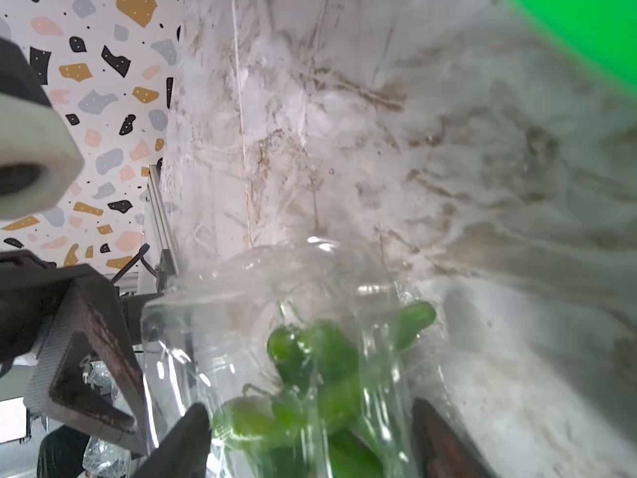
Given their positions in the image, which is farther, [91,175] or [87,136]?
[91,175]

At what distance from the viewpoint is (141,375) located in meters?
0.143

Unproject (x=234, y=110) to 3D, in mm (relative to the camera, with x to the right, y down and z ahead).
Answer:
(-78, -110, 297)

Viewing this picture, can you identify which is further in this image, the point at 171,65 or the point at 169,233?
the point at 171,65

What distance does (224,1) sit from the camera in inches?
12.36

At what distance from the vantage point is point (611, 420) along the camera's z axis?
0.094 m

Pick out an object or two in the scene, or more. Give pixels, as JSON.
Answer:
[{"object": "peppers", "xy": [319, 353]}]

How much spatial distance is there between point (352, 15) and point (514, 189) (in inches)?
4.75

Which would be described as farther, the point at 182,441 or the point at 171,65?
the point at 171,65

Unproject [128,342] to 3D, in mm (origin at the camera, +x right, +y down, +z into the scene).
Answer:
(-87, 44, 148)

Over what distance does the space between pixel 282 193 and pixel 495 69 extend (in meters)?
0.147

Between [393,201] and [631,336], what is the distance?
0.290 feet

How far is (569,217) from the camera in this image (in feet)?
0.327

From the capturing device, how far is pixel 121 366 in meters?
0.141

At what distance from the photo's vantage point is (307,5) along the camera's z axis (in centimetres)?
20.3

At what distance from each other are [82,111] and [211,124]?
343 millimetres

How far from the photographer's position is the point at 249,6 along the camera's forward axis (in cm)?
26.9

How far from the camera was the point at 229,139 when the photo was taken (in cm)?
30.5
